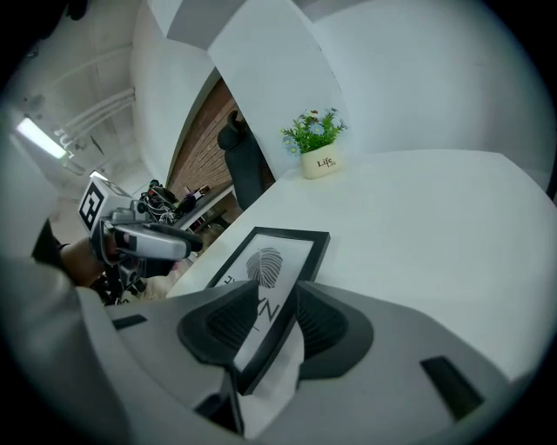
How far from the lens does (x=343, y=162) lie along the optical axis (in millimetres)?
379

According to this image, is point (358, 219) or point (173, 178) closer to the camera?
point (358, 219)

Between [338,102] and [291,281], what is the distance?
0.48 meters

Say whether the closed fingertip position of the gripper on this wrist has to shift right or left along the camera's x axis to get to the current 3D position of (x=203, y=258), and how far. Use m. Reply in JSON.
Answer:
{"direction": "left", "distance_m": 0.174}

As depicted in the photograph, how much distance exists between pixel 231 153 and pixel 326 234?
0.88 metres

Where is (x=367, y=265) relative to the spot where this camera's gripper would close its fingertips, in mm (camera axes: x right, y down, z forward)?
(108, 0, 21)

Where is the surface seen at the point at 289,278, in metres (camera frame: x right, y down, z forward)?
(0.014, 0.074, 0.152)

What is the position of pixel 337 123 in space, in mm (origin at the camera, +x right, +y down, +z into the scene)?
(162, -260, 299)

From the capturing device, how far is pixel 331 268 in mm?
147

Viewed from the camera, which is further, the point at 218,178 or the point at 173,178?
the point at 173,178

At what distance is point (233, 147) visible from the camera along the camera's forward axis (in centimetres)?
76.1

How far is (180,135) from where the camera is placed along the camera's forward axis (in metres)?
0.99

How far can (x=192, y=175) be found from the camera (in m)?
1.72

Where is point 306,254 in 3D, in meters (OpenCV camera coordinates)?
(0.038, 0.048, 0.170)

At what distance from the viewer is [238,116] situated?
673 millimetres

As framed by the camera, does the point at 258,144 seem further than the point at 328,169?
Yes

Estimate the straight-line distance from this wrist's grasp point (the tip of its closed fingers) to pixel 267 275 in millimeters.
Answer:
68

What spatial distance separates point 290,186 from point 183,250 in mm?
335

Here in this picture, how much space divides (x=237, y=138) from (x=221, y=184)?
78.5 centimetres

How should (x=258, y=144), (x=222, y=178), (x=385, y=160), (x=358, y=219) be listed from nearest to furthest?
(x=358, y=219), (x=385, y=160), (x=258, y=144), (x=222, y=178)

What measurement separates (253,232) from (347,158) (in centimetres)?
38.1

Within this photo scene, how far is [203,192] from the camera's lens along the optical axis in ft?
4.62

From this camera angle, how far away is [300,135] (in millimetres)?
296

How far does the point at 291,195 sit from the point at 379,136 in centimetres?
33.5

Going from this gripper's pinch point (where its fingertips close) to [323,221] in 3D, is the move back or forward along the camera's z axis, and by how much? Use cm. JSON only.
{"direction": "forward", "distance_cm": 11.0}

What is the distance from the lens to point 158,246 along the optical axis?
121mm

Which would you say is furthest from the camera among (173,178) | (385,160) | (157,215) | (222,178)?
(173,178)
